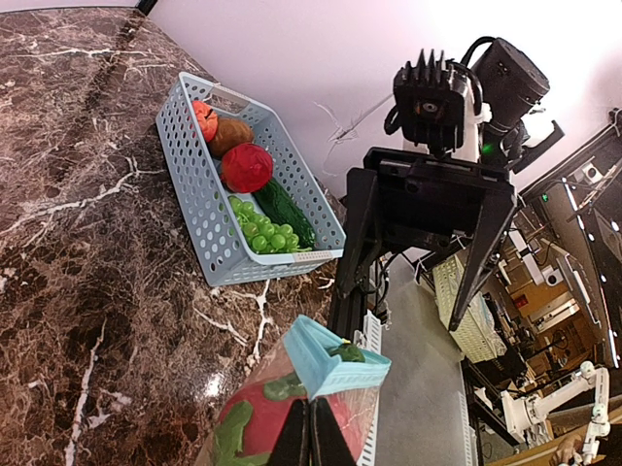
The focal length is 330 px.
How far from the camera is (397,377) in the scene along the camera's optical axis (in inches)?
20.60

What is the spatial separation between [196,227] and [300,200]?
0.651 ft

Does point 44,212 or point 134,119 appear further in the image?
point 134,119

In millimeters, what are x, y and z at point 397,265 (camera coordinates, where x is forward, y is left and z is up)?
(820, -242, -79)

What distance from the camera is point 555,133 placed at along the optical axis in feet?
1.363

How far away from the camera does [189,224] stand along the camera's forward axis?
0.369 metres

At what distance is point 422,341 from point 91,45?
86.1 centimetres

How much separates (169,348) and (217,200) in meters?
0.153

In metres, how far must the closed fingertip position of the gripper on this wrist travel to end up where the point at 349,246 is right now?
0.111

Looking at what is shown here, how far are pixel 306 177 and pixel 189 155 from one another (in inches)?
7.84

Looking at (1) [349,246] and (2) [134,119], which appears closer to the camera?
(1) [349,246]

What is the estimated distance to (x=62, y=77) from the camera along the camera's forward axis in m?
0.333

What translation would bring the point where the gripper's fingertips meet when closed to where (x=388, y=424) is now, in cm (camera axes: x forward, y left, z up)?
(33.9, -12.6, -23.0)

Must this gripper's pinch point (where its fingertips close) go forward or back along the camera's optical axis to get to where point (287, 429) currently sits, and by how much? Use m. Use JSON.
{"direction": "back", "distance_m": 0.020}

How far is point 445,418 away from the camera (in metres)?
0.565

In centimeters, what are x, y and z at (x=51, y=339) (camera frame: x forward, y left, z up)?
(19.8, 19.3, -8.1)

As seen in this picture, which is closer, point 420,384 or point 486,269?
point 486,269

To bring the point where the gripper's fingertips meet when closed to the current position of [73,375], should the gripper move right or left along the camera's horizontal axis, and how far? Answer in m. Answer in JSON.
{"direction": "left", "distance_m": 0.177}

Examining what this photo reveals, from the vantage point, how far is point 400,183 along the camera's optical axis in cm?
22.3

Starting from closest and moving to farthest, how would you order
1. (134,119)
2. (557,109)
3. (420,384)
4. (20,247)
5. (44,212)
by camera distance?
(20,247) < (44,212) < (134,119) < (420,384) < (557,109)

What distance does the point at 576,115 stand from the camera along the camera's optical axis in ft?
1.943

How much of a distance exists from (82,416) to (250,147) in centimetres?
37.5

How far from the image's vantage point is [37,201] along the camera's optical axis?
24.2 cm

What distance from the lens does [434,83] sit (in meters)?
0.134

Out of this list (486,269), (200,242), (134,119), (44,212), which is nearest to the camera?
(486,269)

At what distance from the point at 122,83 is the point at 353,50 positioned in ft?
1.572

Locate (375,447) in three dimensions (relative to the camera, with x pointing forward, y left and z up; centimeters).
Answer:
(38.5, -10.0, -29.1)
